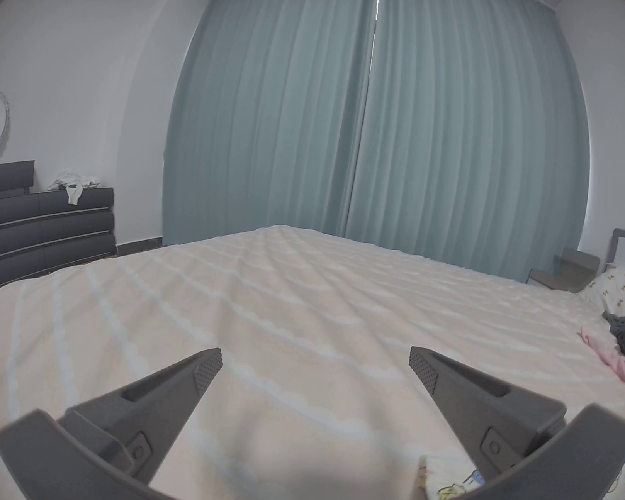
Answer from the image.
<question>Estimate the distance that separates the spot at pixel column 376, row 238 and the spot at pixel column 474, row 123. (in centimeters) Use a full sentence.</question>
<answer>The distance separating the spot at pixel column 376, row 238 and the spot at pixel column 474, row 123 is roughly 89.8 cm.</answer>
<question>Estimate the distance that separates the spot at pixel column 357, row 182 and the spot at pixel column 296, row 194. (in centimeters) Use a full sentence.</question>
<answer>The distance separating the spot at pixel column 357, row 182 and the spot at pixel column 296, row 194 is roughly 36.5 cm.</answer>
<question>Estimate the distance that separates the spot at pixel column 397, row 124 and the spot at pixel column 148, row 123. (in centimeters) Use a full sentence.</question>
<answer>The distance separating the spot at pixel column 397, row 124 and the spot at pixel column 148, row 123 is roughly 188.9 cm.</answer>
<question>I'd like the distance from the camera to the spot at pixel column 397, row 124. (in centimeters) Use a full sentence.</question>
<answer>The photo places the spot at pixel column 397, row 124 at a depth of 94.1 cm.</answer>
<question>Check which of the spot at pixel column 474, row 123 and the spot at pixel column 148, row 123 is farther from the camera. Use a full sentence.</question>
<answer>Given the spot at pixel column 474, row 123 and the spot at pixel column 148, row 123, the farther one from the lens is the spot at pixel column 148, row 123.</answer>
<question>Work out how far the spot at pixel column 386, row 316 is from the camera's viewpoint. (in centimeters) Use a full sentence.</question>
<answer>The spot at pixel column 386, row 316 lies at roughly 31.2 cm from the camera.</answer>
<question>Is the spot at pixel column 376, row 238 less than 200 cm away from where the picture was taken? True or false?</question>
<answer>True</answer>
<question>distance from camera to the spot at pixel column 357, row 182 in centimeters? Use a full sentence.</question>
<answer>The depth of the spot at pixel column 357, row 182 is 106.2 cm.</answer>
